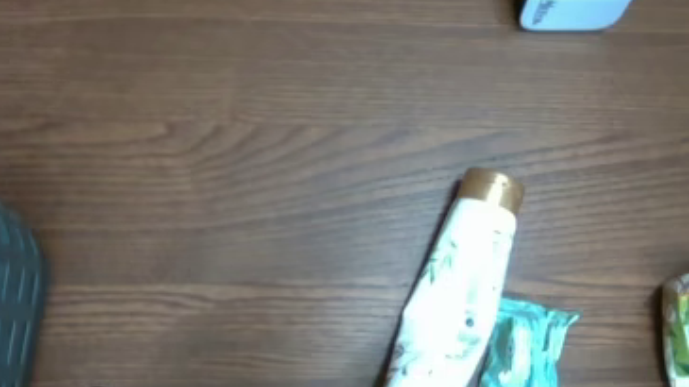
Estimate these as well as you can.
The point at 48,151 has a depth from the camera of 48.8 cm.
The point at 393,336 sits 45.8 cm from the camera.
In camera coordinates, the point at 316,284 has a depth of 46.6 cm.
The point at 646,159 lies at roughly 49.0 cm from the camera.
